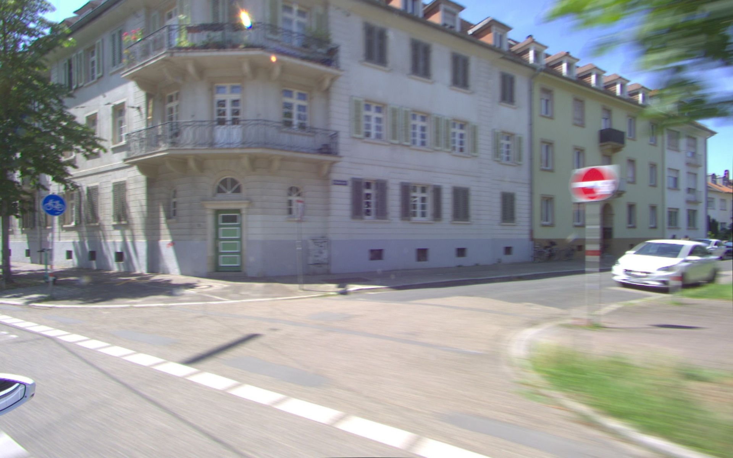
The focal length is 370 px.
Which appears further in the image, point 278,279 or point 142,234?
point 142,234

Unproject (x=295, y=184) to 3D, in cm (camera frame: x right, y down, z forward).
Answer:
(-282, -195, 1479)

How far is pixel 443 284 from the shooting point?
1358 centimetres

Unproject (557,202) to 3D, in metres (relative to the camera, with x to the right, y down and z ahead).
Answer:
(12.02, -2.01, 23.70)

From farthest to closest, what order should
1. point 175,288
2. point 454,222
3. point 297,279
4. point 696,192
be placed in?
point 696,192 > point 454,222 > point 297,279 > point 175,288

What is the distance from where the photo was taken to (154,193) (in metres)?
15.6

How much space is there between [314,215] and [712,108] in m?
12.8

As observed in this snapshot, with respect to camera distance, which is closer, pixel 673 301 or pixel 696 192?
pixel 673 301

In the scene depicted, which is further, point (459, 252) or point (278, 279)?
point (459, 252)

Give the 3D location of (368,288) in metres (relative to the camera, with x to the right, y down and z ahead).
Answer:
(0.04, 1.64, 12.10)

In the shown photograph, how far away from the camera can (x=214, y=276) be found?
1404 centimetres

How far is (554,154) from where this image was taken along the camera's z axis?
77.2ft

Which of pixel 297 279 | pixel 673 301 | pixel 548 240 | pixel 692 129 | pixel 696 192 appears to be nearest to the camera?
pixel 692 129

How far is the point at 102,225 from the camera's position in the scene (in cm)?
1756

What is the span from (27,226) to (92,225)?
9713 mm

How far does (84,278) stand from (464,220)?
16.6 m

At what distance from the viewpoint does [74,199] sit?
20.0 metres

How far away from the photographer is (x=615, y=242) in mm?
27183

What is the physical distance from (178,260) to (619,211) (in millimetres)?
29056

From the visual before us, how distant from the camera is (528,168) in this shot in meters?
22.3

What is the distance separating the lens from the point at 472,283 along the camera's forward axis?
14267mm

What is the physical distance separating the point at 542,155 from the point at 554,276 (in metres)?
9.81

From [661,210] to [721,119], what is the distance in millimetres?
34527
